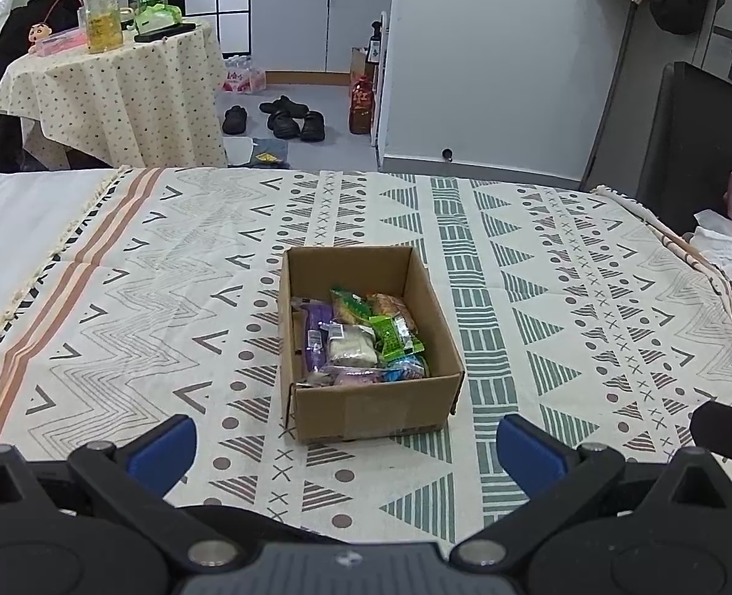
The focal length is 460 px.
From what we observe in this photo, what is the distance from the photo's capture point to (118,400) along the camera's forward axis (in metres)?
0.436

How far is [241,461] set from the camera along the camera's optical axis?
1.343 ft

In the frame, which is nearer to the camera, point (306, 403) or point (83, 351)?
point (306, 403)

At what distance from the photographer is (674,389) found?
1.642 feet

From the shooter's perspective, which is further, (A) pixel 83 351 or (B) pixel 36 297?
(B) pixel 36 297

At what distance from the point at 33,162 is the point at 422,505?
1.476 m

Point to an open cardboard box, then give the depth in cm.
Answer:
[371,409], 39.2 cm

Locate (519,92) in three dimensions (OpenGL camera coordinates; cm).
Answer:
(60.8, 80.4, -160.9)

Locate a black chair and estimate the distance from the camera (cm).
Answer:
(705, 144), 75.7 cm

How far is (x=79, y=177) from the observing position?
0.805 metres

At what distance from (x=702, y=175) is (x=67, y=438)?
1199 millimetres

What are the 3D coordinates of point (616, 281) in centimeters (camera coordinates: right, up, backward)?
(40.5, 2.8, -66.6)

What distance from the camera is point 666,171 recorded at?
79.3cm

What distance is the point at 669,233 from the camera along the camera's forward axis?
75.1 cm

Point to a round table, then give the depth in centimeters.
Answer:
[118,88], 79.2 centimeters

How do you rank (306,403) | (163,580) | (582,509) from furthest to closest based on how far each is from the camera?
1. (306,403)
2. (582,509)
3. (163,580)

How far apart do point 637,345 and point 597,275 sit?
5.95 inches

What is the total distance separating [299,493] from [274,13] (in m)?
2.757

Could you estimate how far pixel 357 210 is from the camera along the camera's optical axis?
770 mm

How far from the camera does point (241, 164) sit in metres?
1.789

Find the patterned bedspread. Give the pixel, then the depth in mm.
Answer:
[569,329], 583 mm
